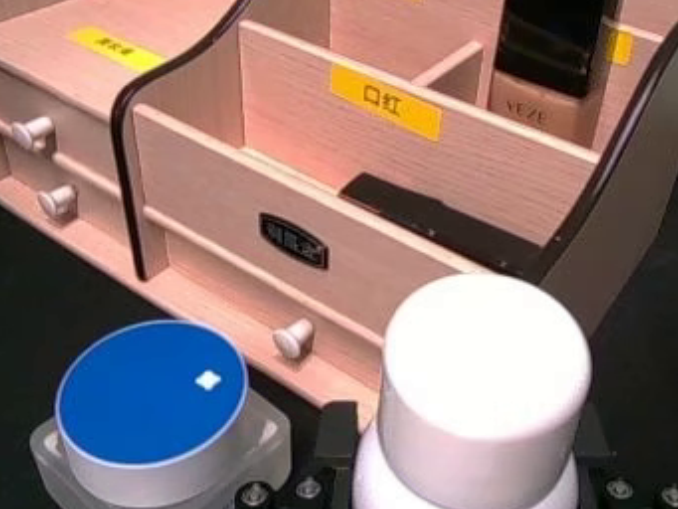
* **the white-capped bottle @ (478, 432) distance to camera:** 11.5 centimetres
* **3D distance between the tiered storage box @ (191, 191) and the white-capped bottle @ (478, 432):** 19.9 centimetres
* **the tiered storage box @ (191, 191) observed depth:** 29.4 centimetres
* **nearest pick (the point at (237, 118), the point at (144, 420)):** the point at (144, 420)
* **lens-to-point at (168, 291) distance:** 34.1 centimetres
